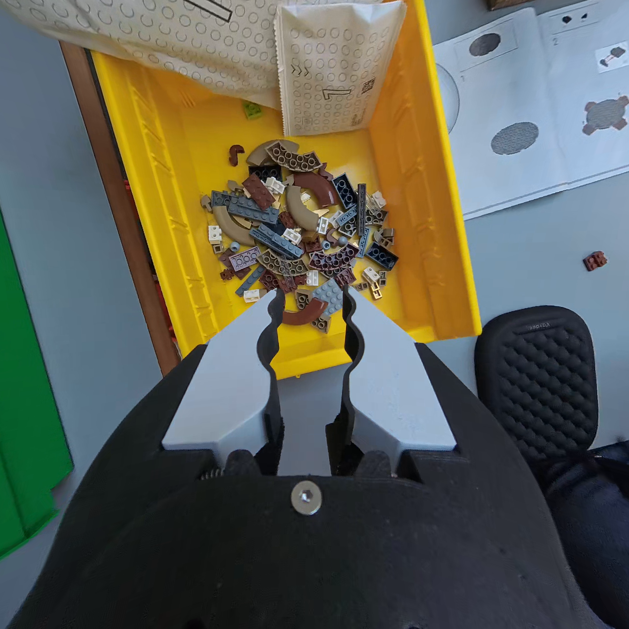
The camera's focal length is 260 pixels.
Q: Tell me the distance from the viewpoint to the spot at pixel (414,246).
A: 9.5 in.
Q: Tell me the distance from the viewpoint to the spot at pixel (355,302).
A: 4.6 in.
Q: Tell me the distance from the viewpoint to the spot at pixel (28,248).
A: 8.4 in.
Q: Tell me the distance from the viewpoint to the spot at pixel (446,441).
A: 2.5 in.
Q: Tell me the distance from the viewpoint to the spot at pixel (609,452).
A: 12.6 in.
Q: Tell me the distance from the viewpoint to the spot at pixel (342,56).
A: 7.4 in.
